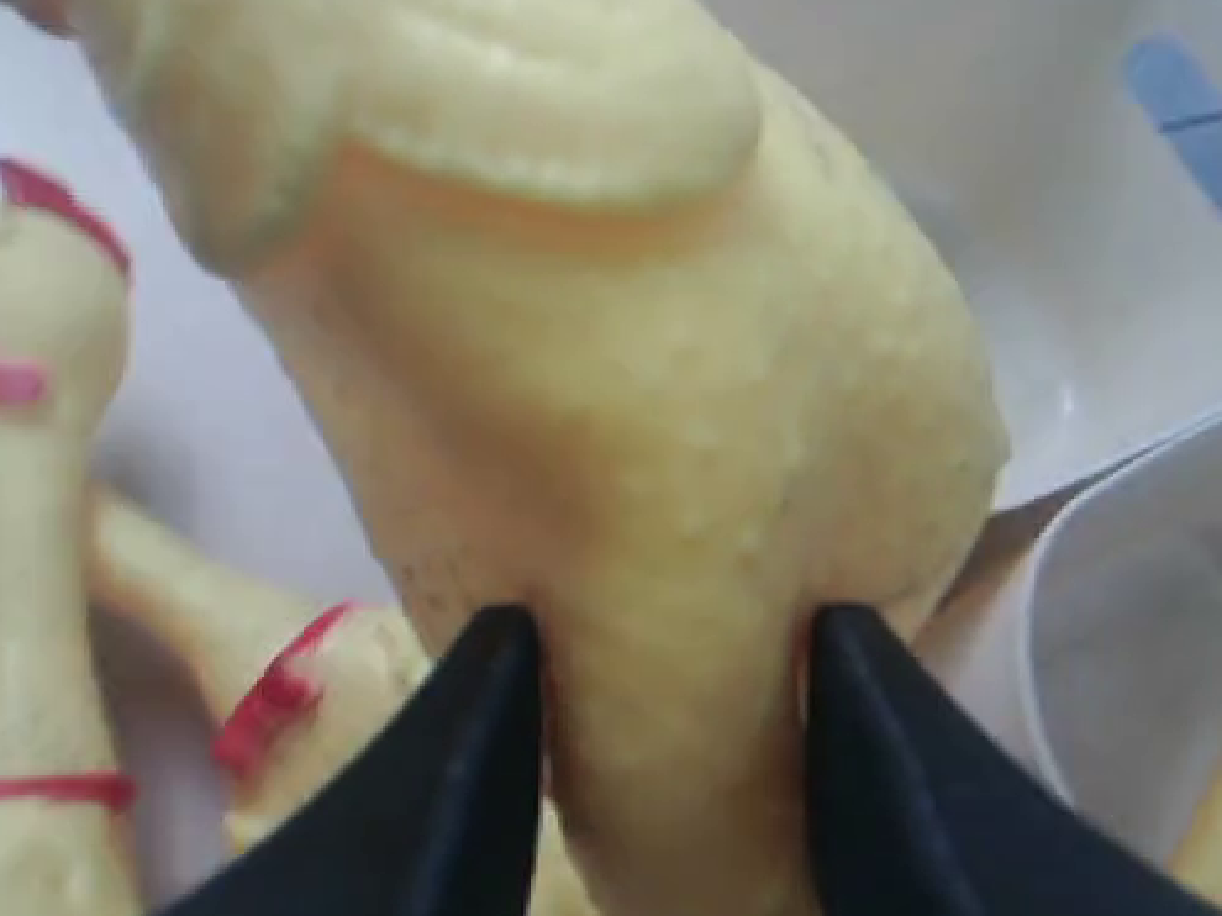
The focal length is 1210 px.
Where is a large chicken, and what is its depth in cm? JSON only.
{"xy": [638, 369], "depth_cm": 10.0}
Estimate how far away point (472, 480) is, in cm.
10.6
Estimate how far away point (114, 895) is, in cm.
24.9
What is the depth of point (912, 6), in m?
0.417
